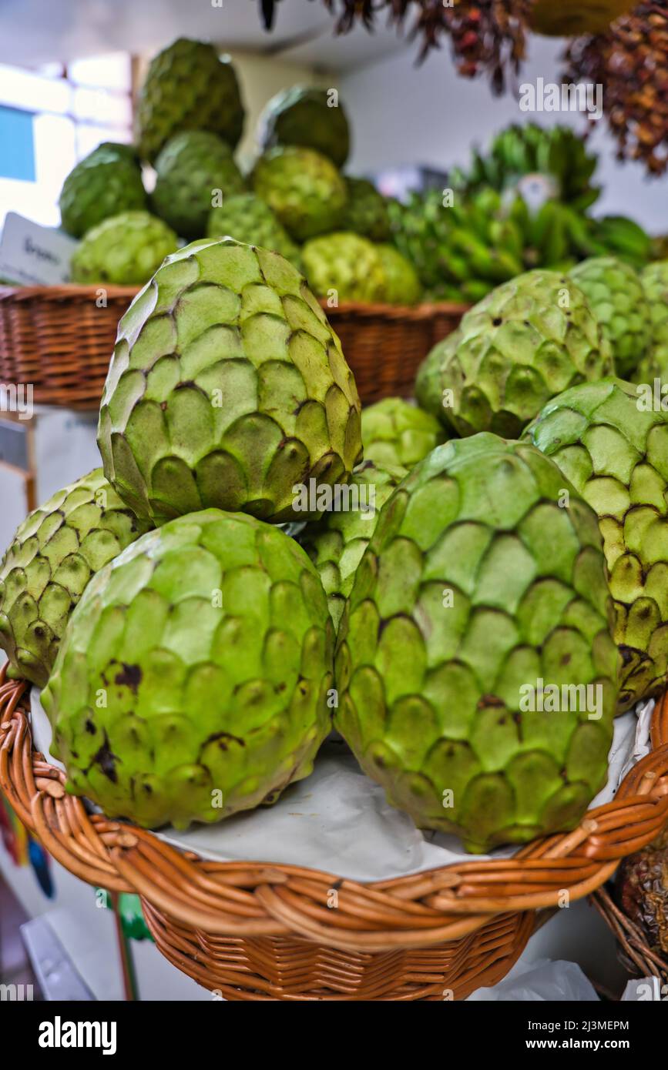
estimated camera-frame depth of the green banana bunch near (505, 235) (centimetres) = 108.8
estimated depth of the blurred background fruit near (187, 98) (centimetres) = 101.8
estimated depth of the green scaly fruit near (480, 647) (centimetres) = 49.3
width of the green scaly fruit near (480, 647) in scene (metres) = 0.120
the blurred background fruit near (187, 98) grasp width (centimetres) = 10.7
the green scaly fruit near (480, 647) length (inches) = 7.1
